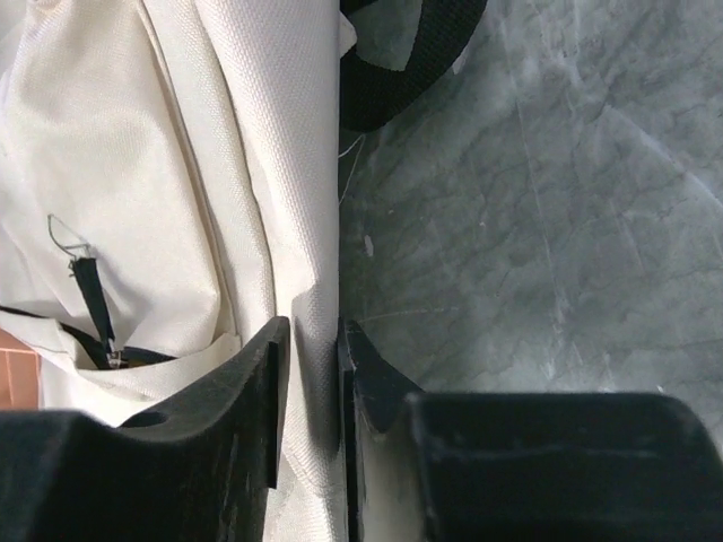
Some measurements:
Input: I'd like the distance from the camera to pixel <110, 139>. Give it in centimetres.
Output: 17.3 cm
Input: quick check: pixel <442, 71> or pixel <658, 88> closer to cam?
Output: pixel <658, 88>
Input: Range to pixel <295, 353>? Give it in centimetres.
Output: 14.2 cm
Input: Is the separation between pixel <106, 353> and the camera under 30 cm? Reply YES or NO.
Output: YES
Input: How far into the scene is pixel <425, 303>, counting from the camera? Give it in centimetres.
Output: 17.9 cm
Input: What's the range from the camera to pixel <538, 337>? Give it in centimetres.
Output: 15.1 cm
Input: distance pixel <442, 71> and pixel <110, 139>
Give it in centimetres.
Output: 12.0 cm
